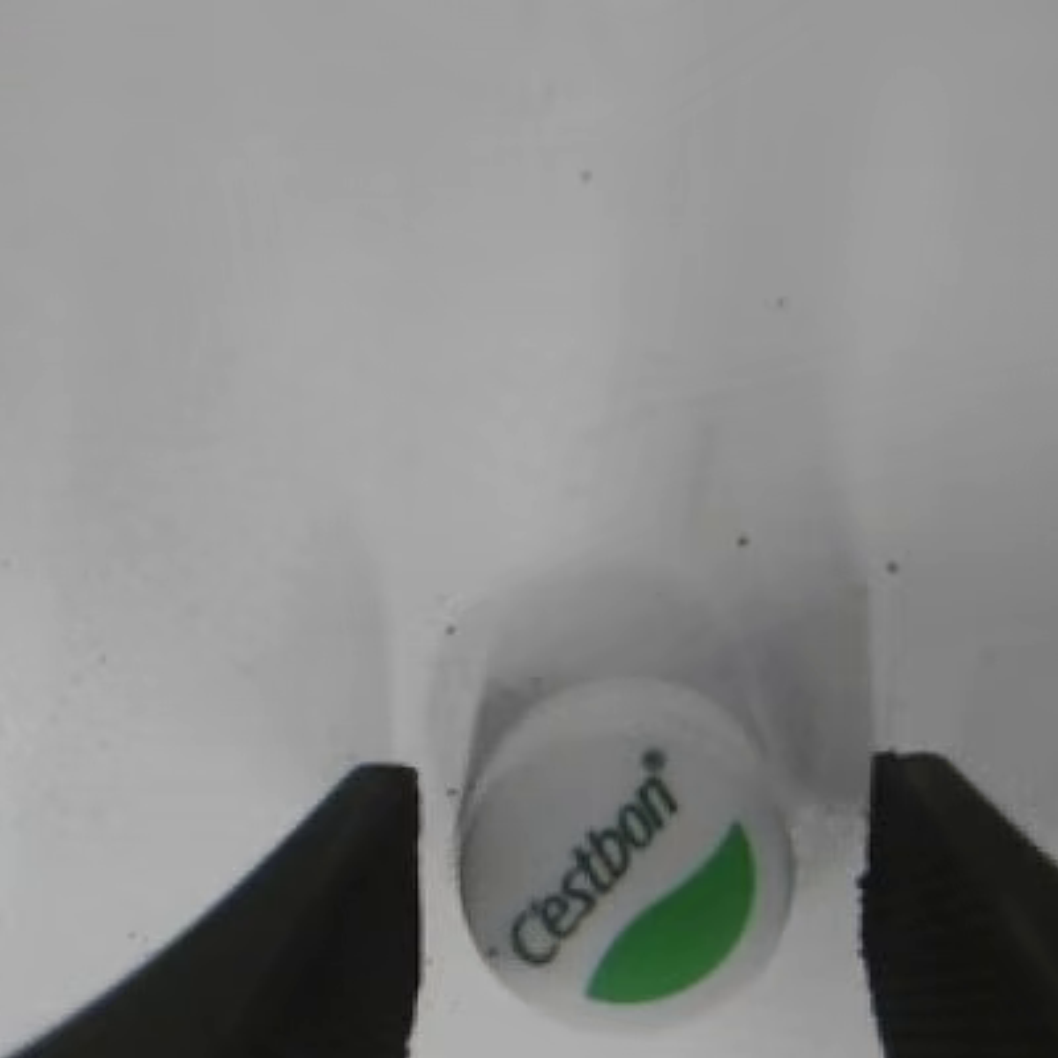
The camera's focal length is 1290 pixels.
* **breadth of the cap (centimetres):** 3
* **camera range to the cap (centimetres):** 11
